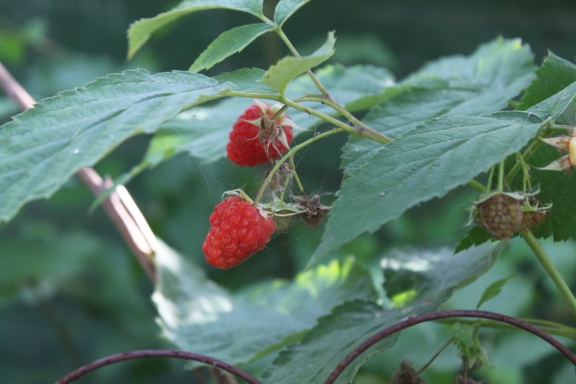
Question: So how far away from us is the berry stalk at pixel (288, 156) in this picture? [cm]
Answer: Depth: 20.9 centimetres.

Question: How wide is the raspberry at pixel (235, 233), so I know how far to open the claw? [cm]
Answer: Something like 1.6 centimetres.

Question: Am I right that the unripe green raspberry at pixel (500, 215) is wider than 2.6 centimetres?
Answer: no

